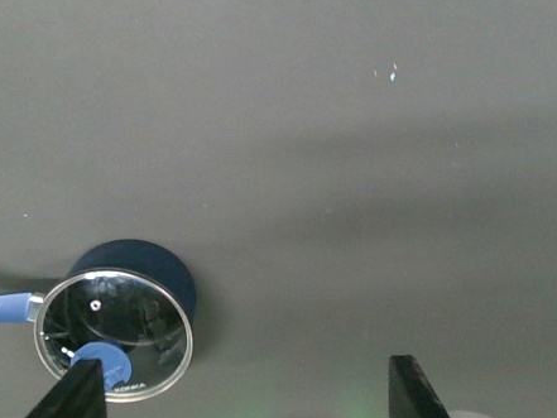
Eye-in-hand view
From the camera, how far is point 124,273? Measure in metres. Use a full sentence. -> Point 124,273 is at a depth of 0.52 m.
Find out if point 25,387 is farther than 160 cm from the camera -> no
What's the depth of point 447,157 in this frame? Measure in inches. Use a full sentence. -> The range from the camera to point 447,157 is 22 in.
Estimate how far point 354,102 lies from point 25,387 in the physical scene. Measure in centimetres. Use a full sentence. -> Measured point to point, point 25,387 and point 354,102 are 57 cm apart.
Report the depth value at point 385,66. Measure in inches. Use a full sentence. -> Seen from the camera, point 385,66 lies at a depth of 20 in.
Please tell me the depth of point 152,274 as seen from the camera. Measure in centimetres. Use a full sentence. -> The estimated depth of point 152,274 from the camera is 54 cm.
